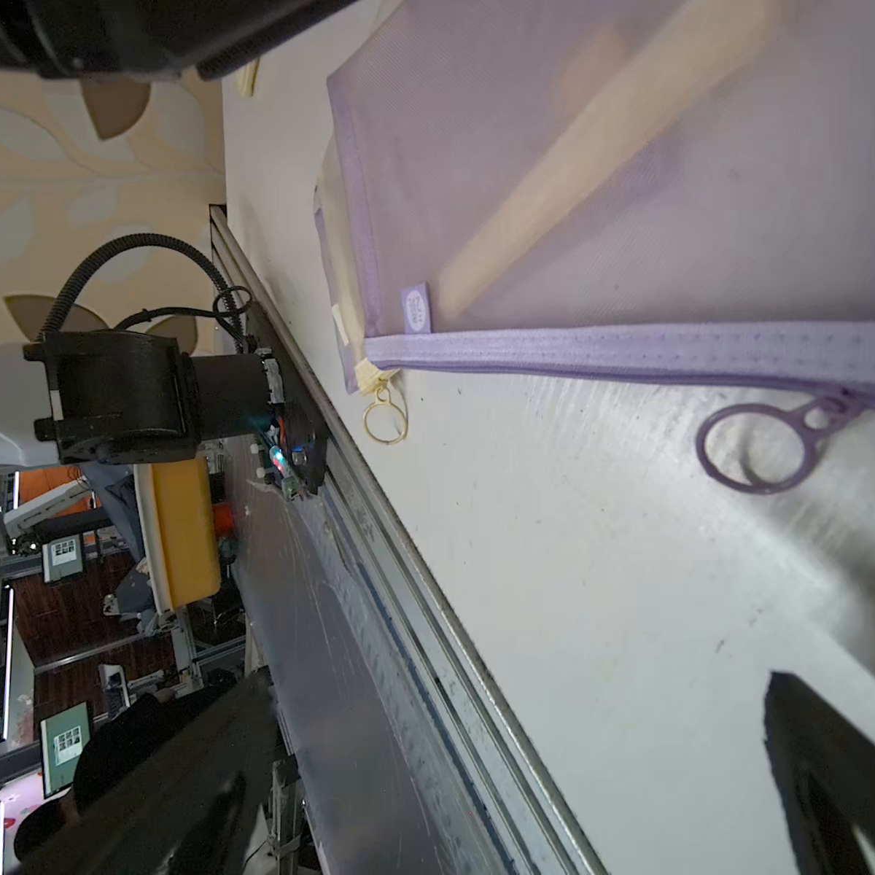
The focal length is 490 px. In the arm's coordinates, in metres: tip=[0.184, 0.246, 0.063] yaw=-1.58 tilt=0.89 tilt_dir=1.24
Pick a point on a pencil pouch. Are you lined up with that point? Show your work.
Pencil pouch: pixel (654, 192)
Going straight down, the gripper lands at: (686, 592)
Error right in the picture ≈ -0.015 m
Error up in the picture ≈ 0.098 m
Picture right, in the arm's axes = (cos(yaw), sin(yaw)) = (cos(-1.58), sin(-1.58)) = (-0.009, -1.000)
Picture up, in the arm's axes = (-sin(yaw), cos(yaw)) = (1.000, -0.009)
Move = error right × picture right + error up × picture up = -0.015 × (-0.009, -1.000) + 0.098 × (1.000, -0.009) = (0.098, 0.014) m
Target = tip + move = (0.184, 0.246) + (0.098, 0.014) = (0.282, 0.260) m
Distance to move = √(0.098² + 0.014²) = 0.099 m
Lined up (within 0.02 m)? 0.099 ≥ 0.02, so no
